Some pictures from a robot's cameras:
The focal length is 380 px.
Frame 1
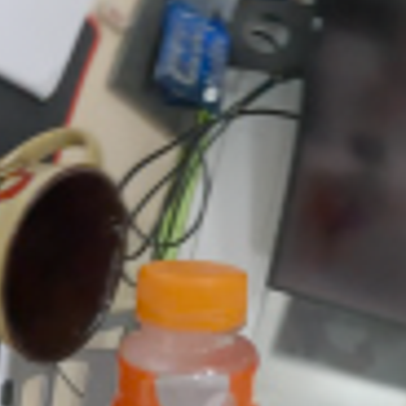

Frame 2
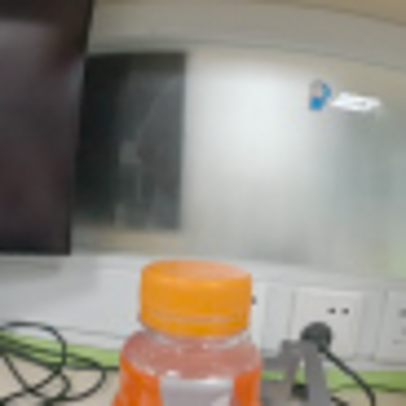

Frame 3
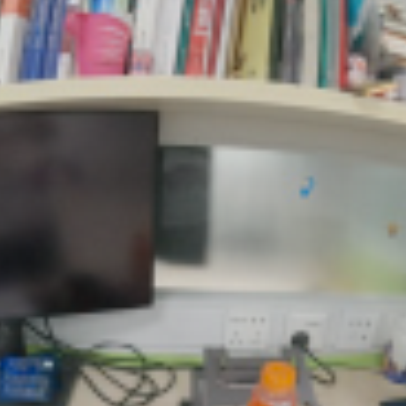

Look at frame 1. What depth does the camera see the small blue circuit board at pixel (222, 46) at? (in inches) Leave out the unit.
16.1
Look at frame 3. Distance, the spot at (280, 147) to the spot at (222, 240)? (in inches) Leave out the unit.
7.6
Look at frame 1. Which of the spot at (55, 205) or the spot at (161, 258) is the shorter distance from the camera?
spot at (55, 205)
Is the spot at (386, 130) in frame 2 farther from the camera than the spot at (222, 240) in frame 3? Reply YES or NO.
NO
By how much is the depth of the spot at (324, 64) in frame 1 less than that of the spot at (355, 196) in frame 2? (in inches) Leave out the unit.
3.6
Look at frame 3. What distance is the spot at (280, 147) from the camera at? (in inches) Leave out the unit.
25.7
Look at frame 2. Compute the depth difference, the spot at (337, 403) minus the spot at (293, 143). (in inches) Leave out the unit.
-2.7
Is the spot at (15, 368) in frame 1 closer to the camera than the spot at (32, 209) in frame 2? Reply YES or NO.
YES
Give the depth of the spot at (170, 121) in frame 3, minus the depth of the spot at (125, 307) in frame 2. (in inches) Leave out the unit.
7.8
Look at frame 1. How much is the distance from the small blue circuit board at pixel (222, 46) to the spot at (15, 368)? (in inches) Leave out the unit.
14.9
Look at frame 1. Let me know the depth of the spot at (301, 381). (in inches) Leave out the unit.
16.5
